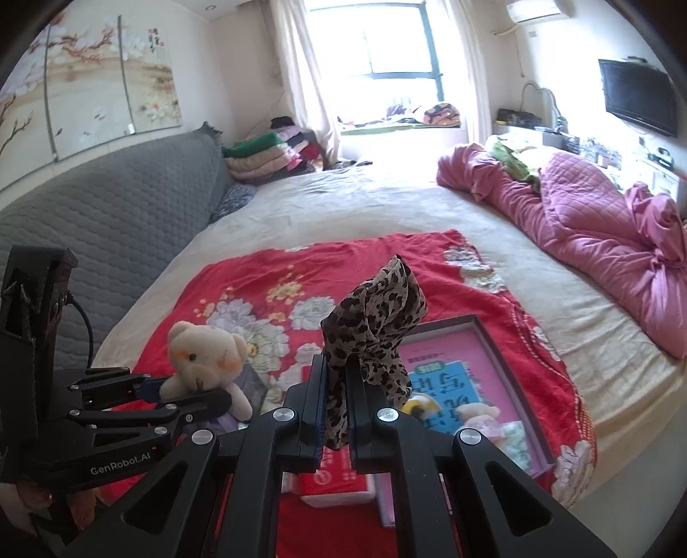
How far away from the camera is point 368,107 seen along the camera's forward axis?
2.813m

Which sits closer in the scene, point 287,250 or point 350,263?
point 350,263

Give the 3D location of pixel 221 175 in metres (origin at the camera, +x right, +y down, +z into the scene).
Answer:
(-0.810, -0.823, 1.583)

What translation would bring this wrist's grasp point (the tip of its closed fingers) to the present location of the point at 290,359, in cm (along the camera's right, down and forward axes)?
(-8.9, 8.2, 33.8)

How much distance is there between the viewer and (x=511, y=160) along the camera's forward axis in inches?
32.53

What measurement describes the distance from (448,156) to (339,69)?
2.774 metres

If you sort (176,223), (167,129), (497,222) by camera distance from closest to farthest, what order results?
(497,222) < (176,223) < (167,129)

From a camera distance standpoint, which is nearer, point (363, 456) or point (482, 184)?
point (363, 456)

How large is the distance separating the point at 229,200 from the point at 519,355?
65.32 inches

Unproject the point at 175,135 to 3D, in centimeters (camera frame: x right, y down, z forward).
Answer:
(-108.1, -105.0, 128.2)

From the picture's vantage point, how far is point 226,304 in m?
0.655

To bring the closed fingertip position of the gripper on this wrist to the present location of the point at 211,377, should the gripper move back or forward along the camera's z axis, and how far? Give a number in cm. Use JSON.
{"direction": "forward", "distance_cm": 2.2}

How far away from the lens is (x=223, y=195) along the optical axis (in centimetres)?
155.9

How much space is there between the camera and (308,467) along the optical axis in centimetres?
6.6

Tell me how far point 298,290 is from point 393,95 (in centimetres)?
343.8

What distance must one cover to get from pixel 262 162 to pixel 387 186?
1.050m

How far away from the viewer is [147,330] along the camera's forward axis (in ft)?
1.993

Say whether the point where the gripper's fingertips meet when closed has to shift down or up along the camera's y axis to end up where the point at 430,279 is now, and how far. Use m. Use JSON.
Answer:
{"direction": "up", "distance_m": 0.067}

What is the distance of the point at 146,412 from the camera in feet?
0.349

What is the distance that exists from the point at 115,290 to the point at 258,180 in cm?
140.9

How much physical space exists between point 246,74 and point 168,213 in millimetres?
2220

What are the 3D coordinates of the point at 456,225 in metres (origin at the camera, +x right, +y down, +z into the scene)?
(0.381, -0.220, 0.781)

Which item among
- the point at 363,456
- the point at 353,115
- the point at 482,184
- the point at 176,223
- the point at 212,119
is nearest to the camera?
the point at 363,456

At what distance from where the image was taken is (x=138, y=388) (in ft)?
0.460

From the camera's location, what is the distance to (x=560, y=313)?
40.8 centimetres

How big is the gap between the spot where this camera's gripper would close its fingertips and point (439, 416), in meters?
0.278

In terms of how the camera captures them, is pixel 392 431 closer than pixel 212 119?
Yes
